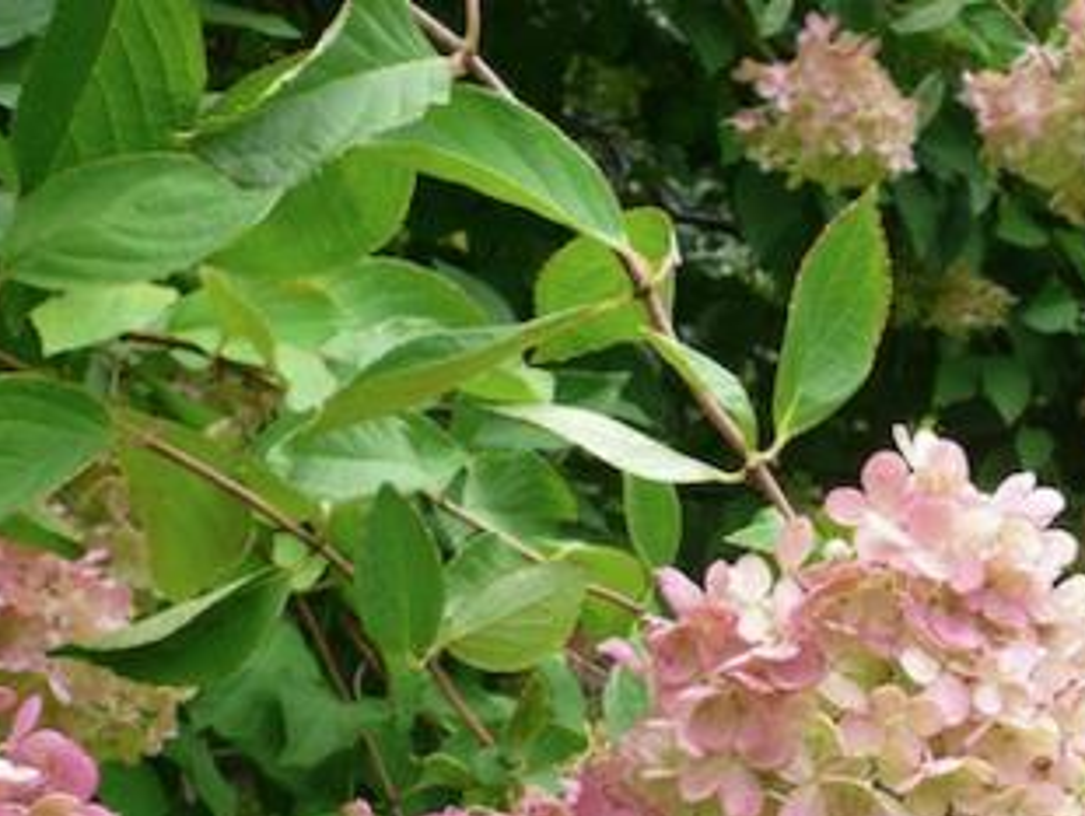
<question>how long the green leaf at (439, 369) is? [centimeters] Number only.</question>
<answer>9.1</answer>
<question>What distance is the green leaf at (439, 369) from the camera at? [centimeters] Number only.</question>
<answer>94.2</answer>
